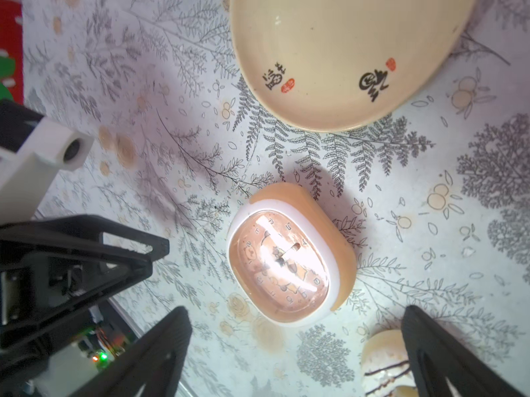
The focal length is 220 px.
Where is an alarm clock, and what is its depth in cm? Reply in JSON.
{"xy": [290, 252], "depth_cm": 17.0}
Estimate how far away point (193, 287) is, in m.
0.27
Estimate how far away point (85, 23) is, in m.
0.26
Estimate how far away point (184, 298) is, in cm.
28.1
